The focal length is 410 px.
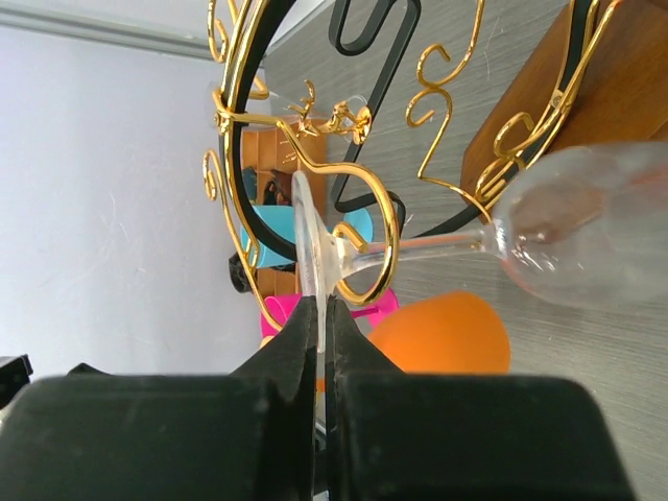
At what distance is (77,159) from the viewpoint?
0.734 metres

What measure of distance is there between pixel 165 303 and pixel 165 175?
0.258 meters

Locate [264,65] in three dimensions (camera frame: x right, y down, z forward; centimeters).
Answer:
(-13.2, -39.3, 84.5)

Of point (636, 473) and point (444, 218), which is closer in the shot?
point (636, 473)

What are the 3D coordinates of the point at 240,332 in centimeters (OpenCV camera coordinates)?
(-19.9, 17.5, 93.1)

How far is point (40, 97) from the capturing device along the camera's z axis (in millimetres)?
695

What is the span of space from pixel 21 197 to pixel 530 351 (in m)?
0.806

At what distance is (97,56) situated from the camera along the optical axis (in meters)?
0.733

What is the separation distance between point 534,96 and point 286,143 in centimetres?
45.1

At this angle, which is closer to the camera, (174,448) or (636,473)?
(174,448)

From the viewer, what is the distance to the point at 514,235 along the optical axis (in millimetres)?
158

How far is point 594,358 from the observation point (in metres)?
0.335

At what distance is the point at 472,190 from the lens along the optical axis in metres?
0.414

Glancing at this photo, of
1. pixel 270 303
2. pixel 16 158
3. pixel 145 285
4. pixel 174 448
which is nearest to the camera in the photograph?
pixel 174 448

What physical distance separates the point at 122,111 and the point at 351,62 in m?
0.454

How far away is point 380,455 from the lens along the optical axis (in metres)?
0.031

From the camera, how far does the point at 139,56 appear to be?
2.519ft

